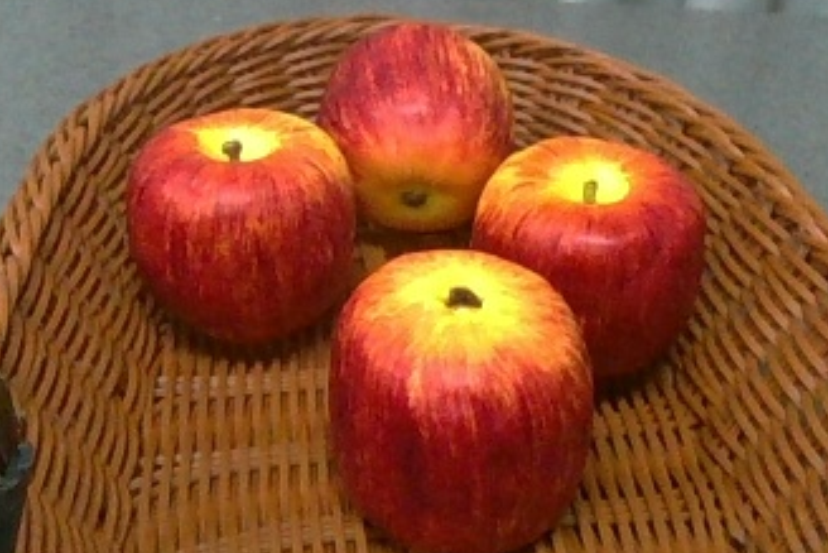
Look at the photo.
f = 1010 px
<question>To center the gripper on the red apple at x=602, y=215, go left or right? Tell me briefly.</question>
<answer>Right, no doubt.</answer>
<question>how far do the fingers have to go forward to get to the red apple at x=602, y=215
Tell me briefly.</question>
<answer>That'd be 0.161 meters.</answer>
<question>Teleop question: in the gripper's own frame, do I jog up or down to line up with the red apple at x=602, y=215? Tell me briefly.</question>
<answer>It's down in the gripper's frame.</answer>
